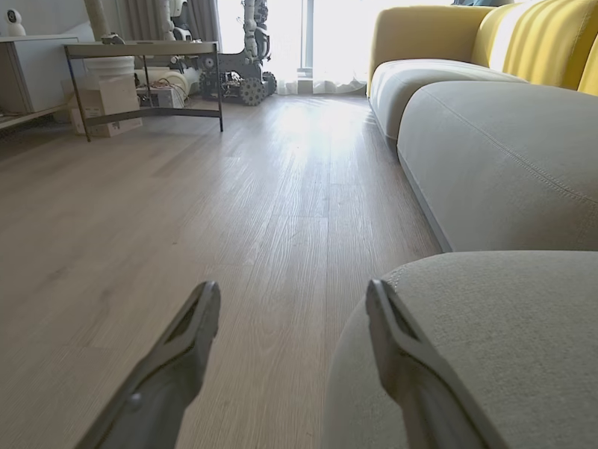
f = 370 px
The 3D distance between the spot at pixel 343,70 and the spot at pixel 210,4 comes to 135.8 cm.
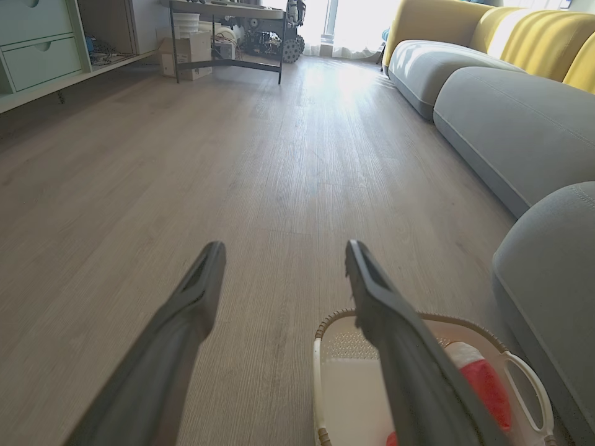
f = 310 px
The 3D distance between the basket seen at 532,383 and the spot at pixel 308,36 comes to 407.9 cm.
